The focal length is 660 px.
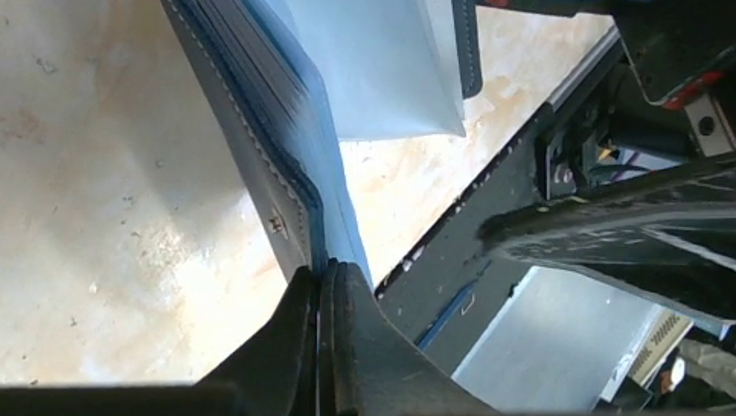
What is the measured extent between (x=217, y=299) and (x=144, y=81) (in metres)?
0.087

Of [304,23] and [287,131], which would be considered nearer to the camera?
[287,131]

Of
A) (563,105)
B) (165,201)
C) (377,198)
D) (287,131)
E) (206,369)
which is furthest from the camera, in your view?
(563,105)

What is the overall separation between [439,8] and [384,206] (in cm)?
14.7

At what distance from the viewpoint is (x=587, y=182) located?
0.471 meters

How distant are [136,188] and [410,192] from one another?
153mm

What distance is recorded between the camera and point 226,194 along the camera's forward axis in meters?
0.219

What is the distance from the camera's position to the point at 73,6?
0.512ft

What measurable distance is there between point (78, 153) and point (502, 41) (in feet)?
0.754

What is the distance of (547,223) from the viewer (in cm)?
15.5

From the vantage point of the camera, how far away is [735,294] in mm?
181

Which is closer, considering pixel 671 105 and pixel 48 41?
pixel 48 41

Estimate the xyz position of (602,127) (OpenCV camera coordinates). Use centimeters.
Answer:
(15.9, -5.5, 45.6)

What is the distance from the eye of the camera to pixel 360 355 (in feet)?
0.298

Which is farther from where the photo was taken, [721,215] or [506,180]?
[506,180]

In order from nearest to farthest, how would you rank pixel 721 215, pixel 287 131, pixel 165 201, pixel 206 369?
pixel 287 131, pixel 721 215, pixel 165 201, pixel 206 369

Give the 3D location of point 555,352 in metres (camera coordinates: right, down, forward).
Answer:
(0.165, 0.128, 0.595)

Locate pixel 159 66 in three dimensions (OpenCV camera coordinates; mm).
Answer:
(-59, -40, 181)

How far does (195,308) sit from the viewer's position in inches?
8.92

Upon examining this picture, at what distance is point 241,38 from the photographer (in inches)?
5.10

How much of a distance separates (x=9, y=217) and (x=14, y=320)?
0.100ft

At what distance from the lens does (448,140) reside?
326mm

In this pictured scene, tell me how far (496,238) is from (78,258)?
115 mm
